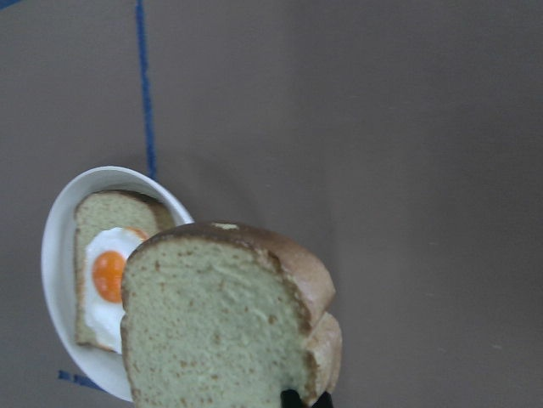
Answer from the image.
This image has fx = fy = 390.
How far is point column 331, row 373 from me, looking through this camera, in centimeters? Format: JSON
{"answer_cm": 12.9}
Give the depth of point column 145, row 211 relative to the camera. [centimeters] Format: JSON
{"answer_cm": 31.6}
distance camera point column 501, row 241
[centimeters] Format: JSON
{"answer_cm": 22.7}
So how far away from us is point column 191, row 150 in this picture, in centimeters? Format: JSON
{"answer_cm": 32.1}
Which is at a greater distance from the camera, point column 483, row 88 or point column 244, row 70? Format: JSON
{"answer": "point column 244, row 70"}
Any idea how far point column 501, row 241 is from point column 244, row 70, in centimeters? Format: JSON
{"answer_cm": 20.6}
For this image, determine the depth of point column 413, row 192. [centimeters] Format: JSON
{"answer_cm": 24.6}
